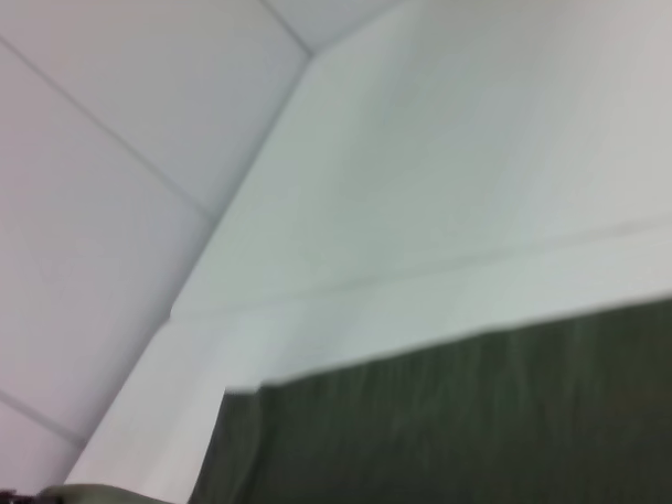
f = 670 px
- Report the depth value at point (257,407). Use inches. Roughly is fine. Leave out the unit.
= 25
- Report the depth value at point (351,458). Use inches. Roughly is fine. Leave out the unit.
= 20
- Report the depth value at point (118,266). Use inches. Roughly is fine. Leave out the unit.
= 38
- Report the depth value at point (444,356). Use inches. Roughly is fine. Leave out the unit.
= 20
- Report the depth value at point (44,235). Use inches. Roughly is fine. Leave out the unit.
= 36
